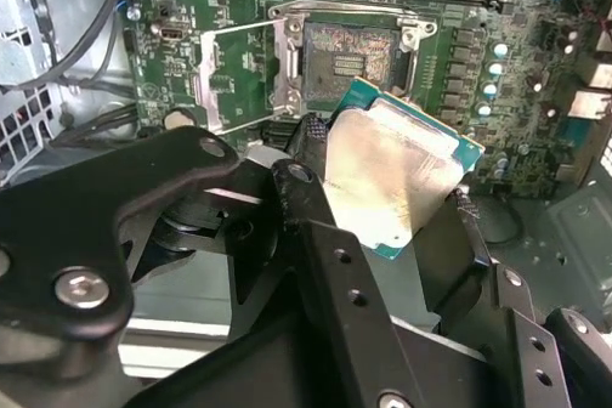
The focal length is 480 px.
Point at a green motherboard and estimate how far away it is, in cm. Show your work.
Location: (258, 13)
Endpoints: (130, 57), (595, 57)
Apparent size = 595 - 130 = 465 px
True size ≈ 28.9 cm
Distance from the camera = focal length × true size / apparent size = 480 × 28.9 / 465 = 29.8 cm
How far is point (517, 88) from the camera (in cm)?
31.5
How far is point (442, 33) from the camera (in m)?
0.30
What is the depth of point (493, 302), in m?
0.11
